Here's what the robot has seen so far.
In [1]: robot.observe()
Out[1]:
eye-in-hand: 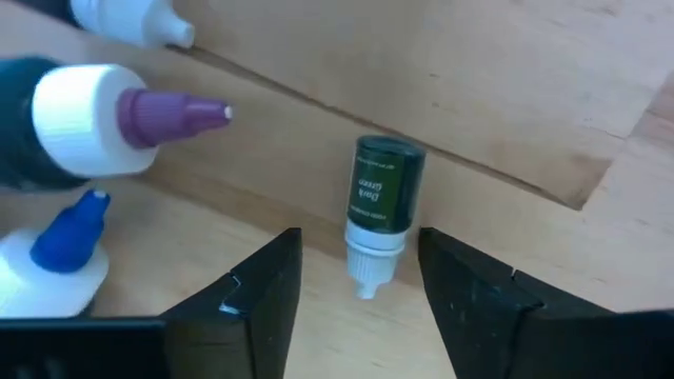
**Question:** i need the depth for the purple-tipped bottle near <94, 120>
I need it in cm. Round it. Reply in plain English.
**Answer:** Approximately 8cm.

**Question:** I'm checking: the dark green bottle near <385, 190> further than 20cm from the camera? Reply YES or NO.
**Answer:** NO.

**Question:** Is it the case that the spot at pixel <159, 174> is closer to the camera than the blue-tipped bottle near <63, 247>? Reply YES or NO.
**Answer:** NO.

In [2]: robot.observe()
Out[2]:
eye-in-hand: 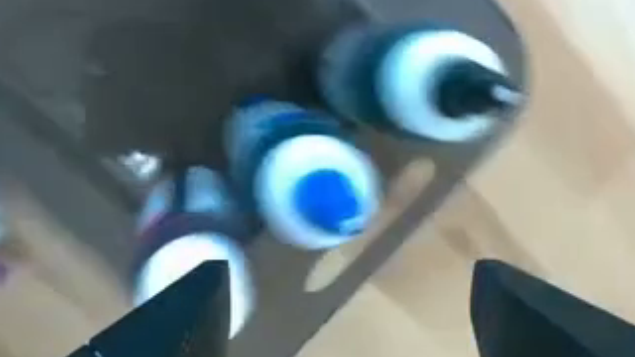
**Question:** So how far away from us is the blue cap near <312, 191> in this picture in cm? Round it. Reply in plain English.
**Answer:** I'd say 18cm.

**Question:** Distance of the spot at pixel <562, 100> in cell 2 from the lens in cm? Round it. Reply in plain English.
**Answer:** Close to 28cm.

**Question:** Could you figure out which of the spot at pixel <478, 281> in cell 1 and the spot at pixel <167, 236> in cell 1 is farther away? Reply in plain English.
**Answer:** the spot at pixel <167, 236> in cell 1

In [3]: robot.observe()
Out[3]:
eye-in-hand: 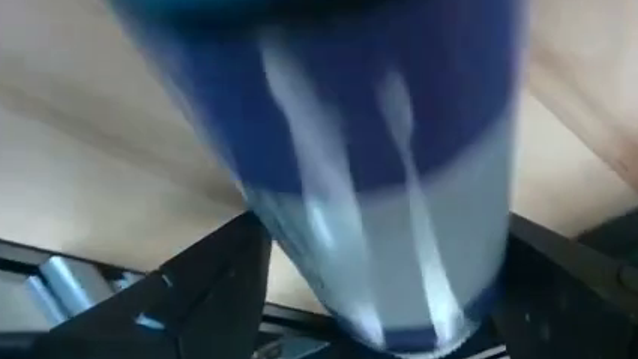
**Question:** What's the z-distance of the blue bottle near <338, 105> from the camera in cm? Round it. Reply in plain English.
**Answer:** Close to 6cm.

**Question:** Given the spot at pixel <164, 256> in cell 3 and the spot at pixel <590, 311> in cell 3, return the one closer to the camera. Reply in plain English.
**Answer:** Should be the spot at pixel <590, 311> in cell 3.

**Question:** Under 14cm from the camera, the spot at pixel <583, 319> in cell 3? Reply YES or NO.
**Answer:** YES.

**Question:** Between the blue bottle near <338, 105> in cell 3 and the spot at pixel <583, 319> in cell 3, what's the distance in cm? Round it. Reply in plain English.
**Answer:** Around 4cm.

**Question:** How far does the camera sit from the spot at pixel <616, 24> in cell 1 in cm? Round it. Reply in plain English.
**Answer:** Roughly 9cm from the viewpoint.

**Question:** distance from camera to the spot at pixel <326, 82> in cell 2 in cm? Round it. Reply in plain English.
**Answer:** Close to 25cm.

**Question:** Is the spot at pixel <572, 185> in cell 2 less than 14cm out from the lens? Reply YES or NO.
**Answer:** NO.

